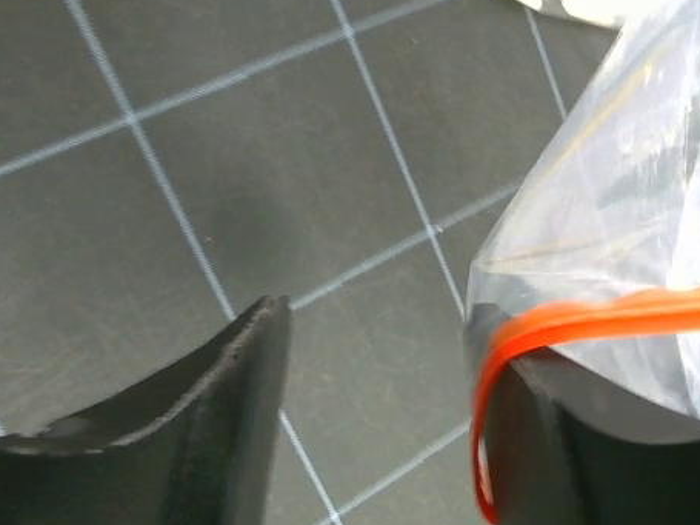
Please compare pixel (143, 99) and pixel (500, 56) and say which is nearer to the camera.
Answer:
pixel (143, 99)
Please compare pixel (382, 465) and pixel (193, 205) and say which is nearer to the camera.
Answer:
pixel (193, 205)
Has pixel (173, 16) got more than 10 centimetres of space between it and the camera?
Answer:
Yes.
Estimate how far from the lens pixel (103, 270) is. Measure in cm. Leave out the unit.
Answer:
26.7
How far is it from pixel (103, 270) over to pixel (314, 177) (cm)? Leave out the unit.
Answer:
10.2
Not the pixel distance, the real one: how far is pixel (500, 56) from pixel (143, 99) (cm)? Leave out the unit.
Answer:
18.3
If I drew a straight line from pixel (382, 465) to pixel (193, 205), how long would it be (cm)? Leave out the unit.
Answer:
16.5
